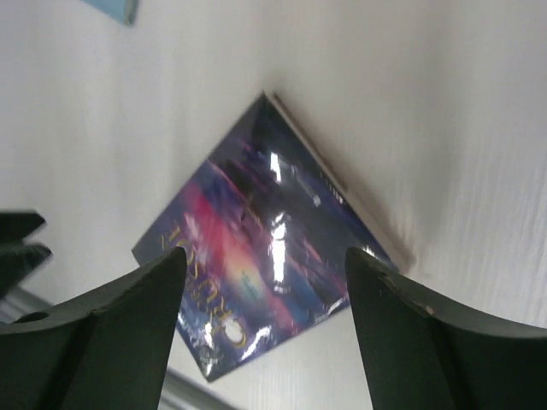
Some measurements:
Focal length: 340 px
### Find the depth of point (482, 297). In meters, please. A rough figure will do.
0.20 m

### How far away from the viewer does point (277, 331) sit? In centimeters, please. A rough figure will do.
26 cm

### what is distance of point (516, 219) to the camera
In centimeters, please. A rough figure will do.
19 cm

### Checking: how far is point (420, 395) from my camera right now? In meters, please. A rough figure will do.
0.08 m

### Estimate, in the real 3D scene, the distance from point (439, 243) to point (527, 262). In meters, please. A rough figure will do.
0.05 m

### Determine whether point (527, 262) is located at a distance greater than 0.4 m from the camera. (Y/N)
N

